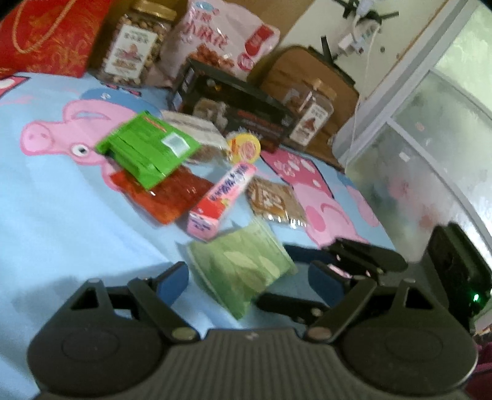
If the hand sits mid-frame, which side of it, left or right, has less room to spare because of the green packet at (147, 146)?
Left.
Moving sideways, through which edge could the green packet at (147, 146) leave the frame only after the longer trip: left or right?
Right.
